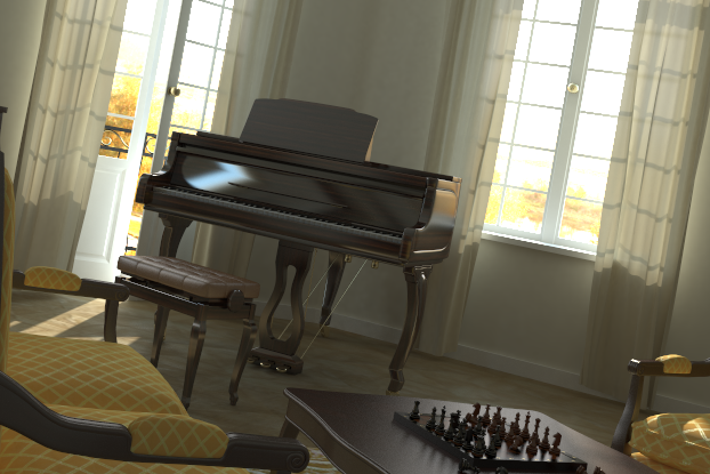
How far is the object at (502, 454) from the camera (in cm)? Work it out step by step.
Opposite edges: (392, 419), (582, 464)
Real size ≈ 51.6 cm
Apparent size = √((582 − 392)² + (464 − 419)²) = 195 px
Focal length ≈ 1010 px
Distance from the camera = focal length × real size ÷ apparent size = 1010 × 51.6 ÷ 195 = 267.3 cm
